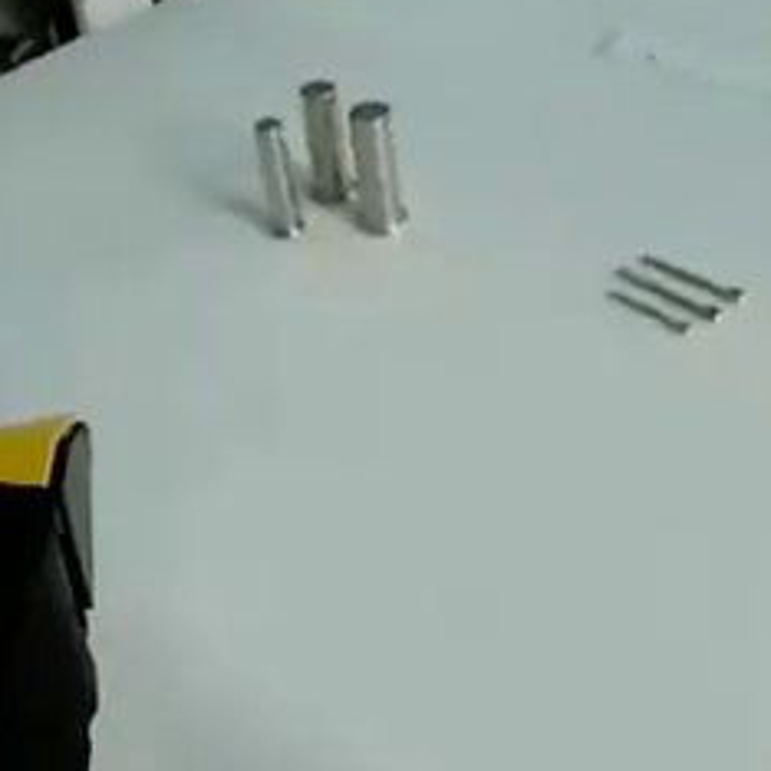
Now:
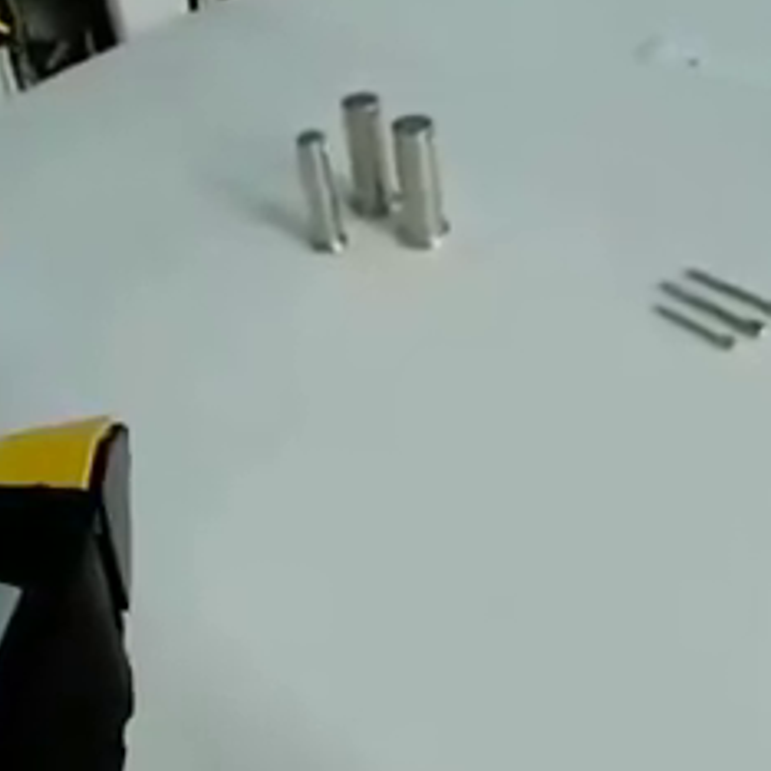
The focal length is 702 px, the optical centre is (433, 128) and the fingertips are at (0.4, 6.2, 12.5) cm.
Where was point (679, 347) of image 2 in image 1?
[636, 334]
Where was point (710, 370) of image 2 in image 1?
[667, 357]
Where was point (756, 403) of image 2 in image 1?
[715, 389]
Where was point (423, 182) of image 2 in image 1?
[380, 169]
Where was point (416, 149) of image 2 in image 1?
[373, 136]
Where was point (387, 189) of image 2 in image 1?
[344, 176]
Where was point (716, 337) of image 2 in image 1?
[672, 323]
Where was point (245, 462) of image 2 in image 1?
[208, 449]
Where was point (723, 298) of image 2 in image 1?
[678, 284]
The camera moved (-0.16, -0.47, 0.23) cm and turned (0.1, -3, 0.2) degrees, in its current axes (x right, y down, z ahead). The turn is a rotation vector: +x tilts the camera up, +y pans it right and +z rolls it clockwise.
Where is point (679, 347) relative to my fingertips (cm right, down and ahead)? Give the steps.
Same point in image 1: (636, 334)
Lens distortion: too large to triangulate
Depth ≈ 27.0 cm
Right of the camera ≈ 10.3 cm
Down from the camera ≈ 9.1 cm
Offset = (right, down, depth) - fingertips = (10.3, 9.1, 27.0) - (0.4, 6.2, 12.5) = (9.9, 2.9, 14.5) cm
Is that point where the fingertips would close? no
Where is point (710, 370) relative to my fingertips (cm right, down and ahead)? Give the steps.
Same point in image 1: (667, 357)
Lens distortion: too large to triangulate
Depth ≈ 25.7 cm
Right of the camera ≈ 11.2 cm
Down from the camera ≈ 9.8 cm
Offset = (right, down, depth) - fingertips = (11.2, 9.8, 25.7) - (0.4, 6.2, 12.5) = (10.8, 3.6, 13.2) cm
Is that point where the fingertips would close? no
